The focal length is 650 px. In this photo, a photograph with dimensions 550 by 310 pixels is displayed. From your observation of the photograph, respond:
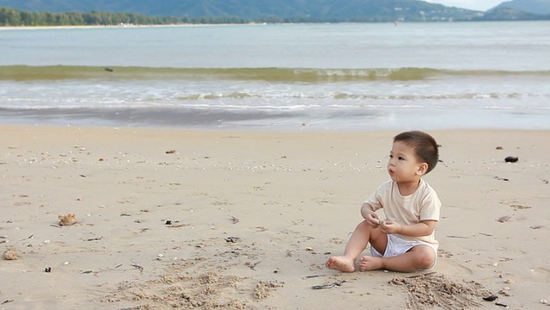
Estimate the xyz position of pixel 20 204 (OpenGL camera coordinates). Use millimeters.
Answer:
(-1884, -365, -4816)

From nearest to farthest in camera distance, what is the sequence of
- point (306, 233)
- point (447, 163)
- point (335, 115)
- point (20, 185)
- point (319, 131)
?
point (306, 233), point (20, 185), point (447, 163), point (319, 131), point (335, 115)

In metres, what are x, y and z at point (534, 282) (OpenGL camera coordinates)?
(1.29, -0.63, -3.23)

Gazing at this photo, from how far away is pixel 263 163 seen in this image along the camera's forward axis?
6.57m

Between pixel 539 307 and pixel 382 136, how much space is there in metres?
5.55

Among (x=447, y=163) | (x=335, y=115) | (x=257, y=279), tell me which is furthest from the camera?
(x=335, y=115)

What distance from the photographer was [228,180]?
574 centimetres

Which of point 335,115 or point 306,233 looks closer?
point 306,233

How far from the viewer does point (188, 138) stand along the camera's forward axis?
841 centimetres

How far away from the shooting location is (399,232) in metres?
3.38

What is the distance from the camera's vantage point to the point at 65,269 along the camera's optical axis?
11.2 feet

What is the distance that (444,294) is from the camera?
10.0 ft

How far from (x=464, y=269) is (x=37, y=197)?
327 centimetres

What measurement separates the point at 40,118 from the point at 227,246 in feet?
26.1

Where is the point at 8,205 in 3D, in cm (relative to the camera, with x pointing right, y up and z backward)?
(-197, -37, -480)

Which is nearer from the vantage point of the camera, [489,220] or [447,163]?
[489,220]

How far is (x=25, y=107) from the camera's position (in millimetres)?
12602

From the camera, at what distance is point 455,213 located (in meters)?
4.58

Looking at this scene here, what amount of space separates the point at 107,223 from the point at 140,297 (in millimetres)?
1400

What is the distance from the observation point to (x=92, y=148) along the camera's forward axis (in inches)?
298

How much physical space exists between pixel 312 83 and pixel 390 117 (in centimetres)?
733

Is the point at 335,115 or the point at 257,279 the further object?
the point at 335,115

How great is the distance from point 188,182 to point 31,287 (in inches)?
99.7
